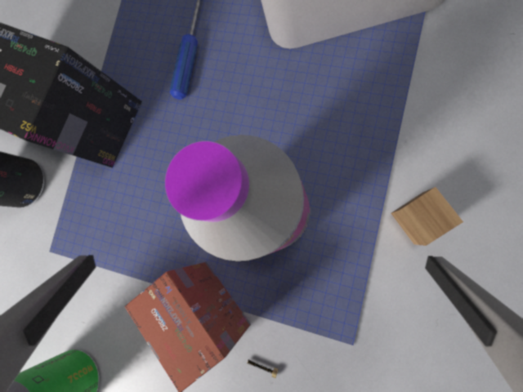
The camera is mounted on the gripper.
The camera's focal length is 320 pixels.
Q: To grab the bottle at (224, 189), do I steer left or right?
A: left
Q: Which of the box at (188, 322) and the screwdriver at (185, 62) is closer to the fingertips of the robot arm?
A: box
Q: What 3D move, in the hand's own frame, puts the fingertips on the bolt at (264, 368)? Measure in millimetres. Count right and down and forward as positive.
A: [3, 182, 105]
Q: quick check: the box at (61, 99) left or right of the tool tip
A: left
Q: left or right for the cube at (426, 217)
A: right
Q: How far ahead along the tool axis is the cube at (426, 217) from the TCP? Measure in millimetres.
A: 125
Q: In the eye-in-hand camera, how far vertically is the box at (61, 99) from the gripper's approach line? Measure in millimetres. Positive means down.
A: -32
